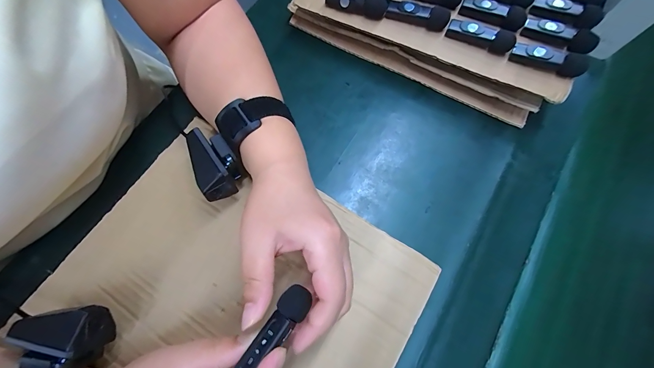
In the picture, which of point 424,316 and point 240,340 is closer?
point 240,340

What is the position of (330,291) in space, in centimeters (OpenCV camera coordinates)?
(0.2, 6.6, 18.1)

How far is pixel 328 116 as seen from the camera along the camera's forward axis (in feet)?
1.064

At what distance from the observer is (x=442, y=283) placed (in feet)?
0.864

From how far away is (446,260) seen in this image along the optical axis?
27.0 centimetres

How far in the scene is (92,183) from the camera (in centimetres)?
28.5

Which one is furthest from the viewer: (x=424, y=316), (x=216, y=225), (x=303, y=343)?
(x=216, y=225)

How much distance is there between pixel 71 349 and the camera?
19.7 cm

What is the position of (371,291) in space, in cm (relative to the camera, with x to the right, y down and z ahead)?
(3.9, 9.6, 26.1)

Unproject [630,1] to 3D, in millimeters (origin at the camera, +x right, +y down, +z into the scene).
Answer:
(294, -176, 283)

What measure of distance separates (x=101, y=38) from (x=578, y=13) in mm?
424

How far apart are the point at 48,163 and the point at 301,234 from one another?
0.600 ft

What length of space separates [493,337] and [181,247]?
0.297m

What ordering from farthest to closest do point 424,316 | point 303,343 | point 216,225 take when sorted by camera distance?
point 216,225
point 424,316
point 303,343

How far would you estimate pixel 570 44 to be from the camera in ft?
0.928

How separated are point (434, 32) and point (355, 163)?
0.161 m

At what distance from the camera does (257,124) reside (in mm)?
244

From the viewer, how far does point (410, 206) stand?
0.291 meters

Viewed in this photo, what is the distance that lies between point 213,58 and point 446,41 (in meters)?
0.232

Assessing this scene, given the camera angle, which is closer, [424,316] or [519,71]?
[424,316]

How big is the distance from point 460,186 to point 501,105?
4.22 inches

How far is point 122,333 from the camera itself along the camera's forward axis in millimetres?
248

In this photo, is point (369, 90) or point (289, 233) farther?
point (369, 90)
